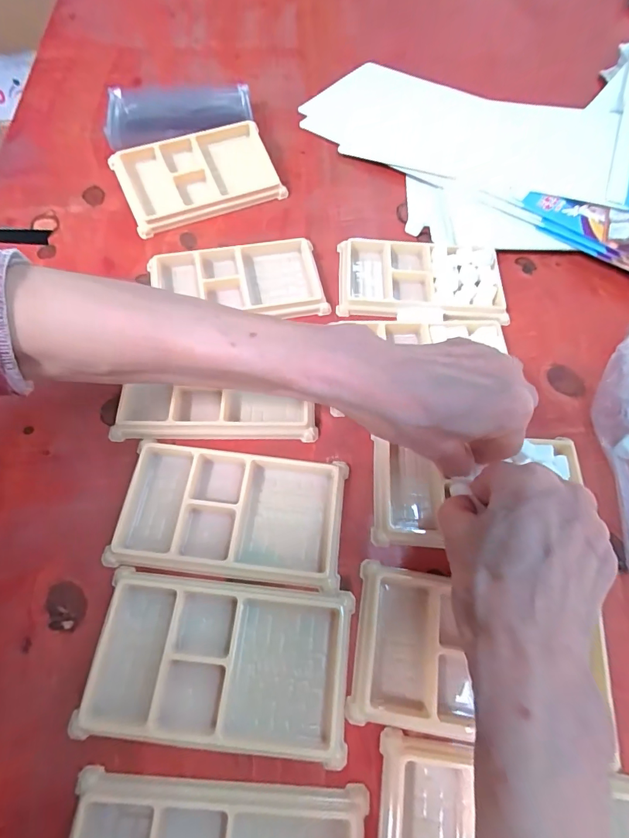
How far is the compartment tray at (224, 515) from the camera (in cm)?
25.4
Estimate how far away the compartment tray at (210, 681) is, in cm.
22.0
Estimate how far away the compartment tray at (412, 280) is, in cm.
34.3
